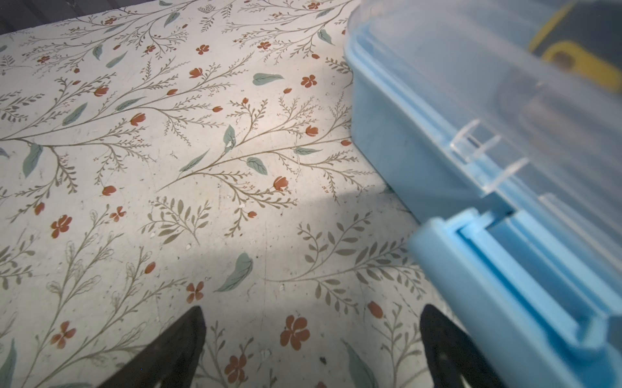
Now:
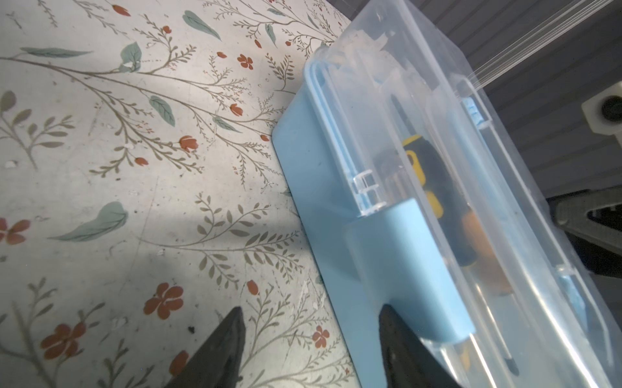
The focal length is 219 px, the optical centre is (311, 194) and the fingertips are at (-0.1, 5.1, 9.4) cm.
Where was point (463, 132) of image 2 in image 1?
out of view
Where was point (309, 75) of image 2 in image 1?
[352, 53]
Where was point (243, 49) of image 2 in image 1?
[304, 72]
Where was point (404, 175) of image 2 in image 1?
[552, 94]
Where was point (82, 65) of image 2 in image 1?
[206, 162]
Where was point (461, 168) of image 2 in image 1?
out of view
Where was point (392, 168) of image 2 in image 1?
[522, 97]
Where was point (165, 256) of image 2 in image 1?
[285, 290]
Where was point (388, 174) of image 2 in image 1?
[518, 107]
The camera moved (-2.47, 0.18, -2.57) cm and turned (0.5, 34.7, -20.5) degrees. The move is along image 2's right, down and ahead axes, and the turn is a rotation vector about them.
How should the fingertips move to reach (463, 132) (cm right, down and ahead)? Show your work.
In image 1: out of view, so can't triangulate
Depth ≈ 10.4 cm
Right of the camera = (x − centre x) × depth ÷ focal length = (463 − 311) × 10.4 ÷ 219 = 7.2 cm
Down from the camera = (y − centre y) × depth ÷ focal length = (132 − 194) × 10.4 ÷ 219 = -2.9 cm
From the fingertips = (right, down, depth) − fingertips = (7.2, -2.9, 10.4) − (-0.1, 5.1, 9.4) = (7.3, -8.0, 1.0) cm
Is that point where the fingertips would close? no
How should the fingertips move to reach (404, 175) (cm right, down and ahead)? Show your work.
In image 1: (552, 94)
Lens distortion: small
With the camera's turn undone = (552, 94) rotated by (-0.5, -34.7, 20.5) degrees = (374, 170)
Parallax in x = 374 − 404 = -30 px
Pixels from centre = 374 − 311 = 63 px
Depth = (focal length × move right − pixels from centre × move ahead) ÷ parallax = (219 × (-2.47) − 63 × (-2.57)) ÷ (-30) = (-540.93 − (-161.91)) ÷ (-30) = -379.02 ÷ (-30) = 12.6 cm
Right of the camera = (x − centre x) × depth ÷ focal length = (404 − 311) × 12.6 ÷ 219 = 5.4 cm
Down from the camera = (y − centre y) × depth ÷ focal length = (175 − 194) × 12.6 ÷ 219 = -1.1 cm
From the fingertips = (right, down, depth) − fingertips = (5.4, -1.1, 12.6) − (-0.1, 5.1, 9.4) = (5.5, -6.2, 3.2) cm
Is that point where the fingertips would close? no
